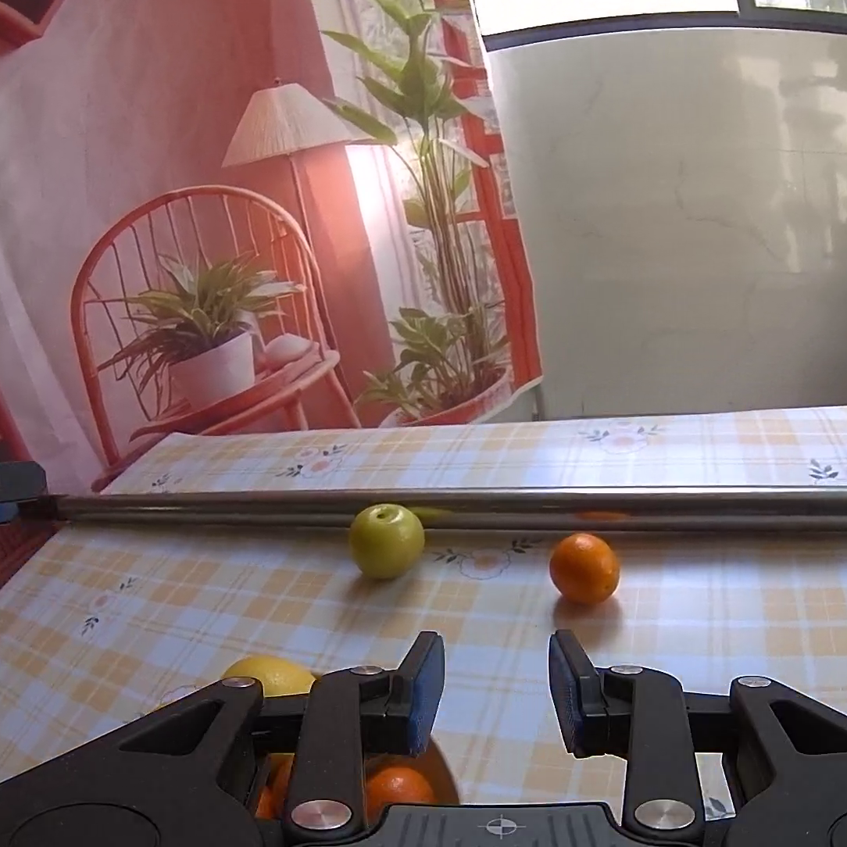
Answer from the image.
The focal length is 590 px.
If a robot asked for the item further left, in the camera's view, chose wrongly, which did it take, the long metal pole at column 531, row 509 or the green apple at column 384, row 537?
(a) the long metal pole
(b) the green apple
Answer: (a) the long metal pole
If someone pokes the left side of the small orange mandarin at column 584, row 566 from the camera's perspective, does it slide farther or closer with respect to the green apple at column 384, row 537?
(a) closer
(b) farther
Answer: (b) farther
